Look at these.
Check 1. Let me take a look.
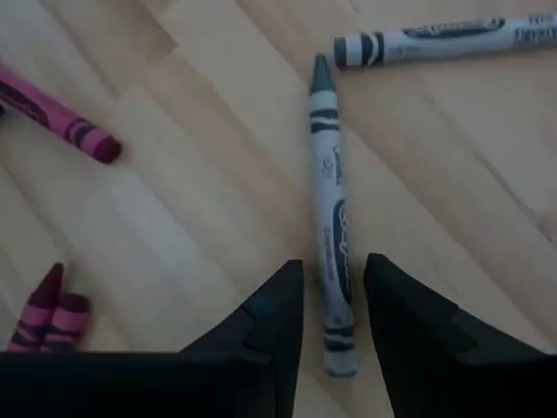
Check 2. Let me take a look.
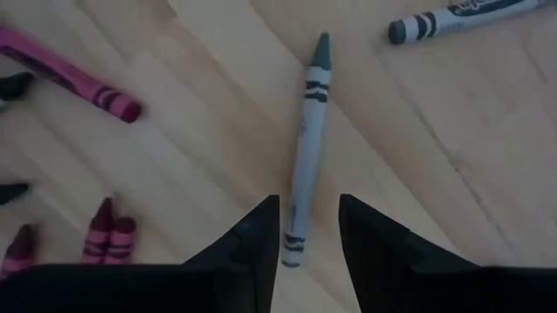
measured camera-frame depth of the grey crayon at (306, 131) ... 10.9 cm
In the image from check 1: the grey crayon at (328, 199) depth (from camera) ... 10.4 cm
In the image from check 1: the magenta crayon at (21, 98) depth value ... 11.7 cm
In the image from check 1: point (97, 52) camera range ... 12.2 cm
